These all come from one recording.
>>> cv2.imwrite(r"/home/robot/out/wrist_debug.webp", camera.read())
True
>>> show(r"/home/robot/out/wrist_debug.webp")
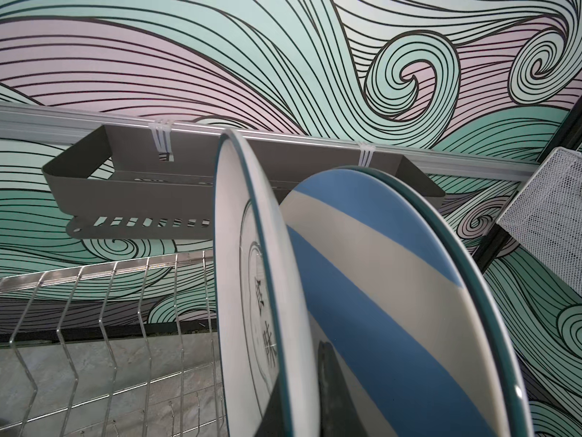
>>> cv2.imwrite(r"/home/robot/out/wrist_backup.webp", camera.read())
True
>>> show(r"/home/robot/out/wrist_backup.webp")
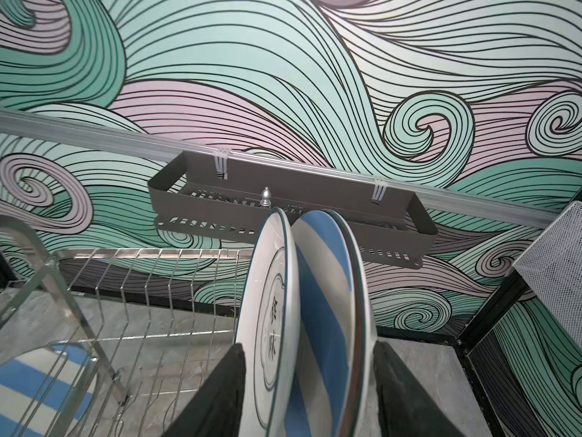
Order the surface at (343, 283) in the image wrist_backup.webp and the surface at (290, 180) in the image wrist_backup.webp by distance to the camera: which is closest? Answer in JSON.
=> {"result": "surface at (343, 283) in the image wrist_backup.webp"}
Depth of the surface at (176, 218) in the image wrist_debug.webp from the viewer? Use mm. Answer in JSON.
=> {"result_mm": 244}
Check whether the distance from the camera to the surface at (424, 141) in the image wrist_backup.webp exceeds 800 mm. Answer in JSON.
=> {"result": false}
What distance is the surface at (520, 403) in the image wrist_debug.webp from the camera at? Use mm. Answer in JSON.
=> {"result_mm": 65}
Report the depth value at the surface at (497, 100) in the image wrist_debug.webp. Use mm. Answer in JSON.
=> {"result_mm": 370}
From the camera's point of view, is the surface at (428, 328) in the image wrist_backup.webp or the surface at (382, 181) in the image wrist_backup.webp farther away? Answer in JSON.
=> {"result": "surface at (428, 328) in the image wrist_backup.webp"}
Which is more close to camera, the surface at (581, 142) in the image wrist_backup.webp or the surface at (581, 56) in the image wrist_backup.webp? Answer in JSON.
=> {"result": "surface at (581, 56) in the image wrist_backup.webp"}
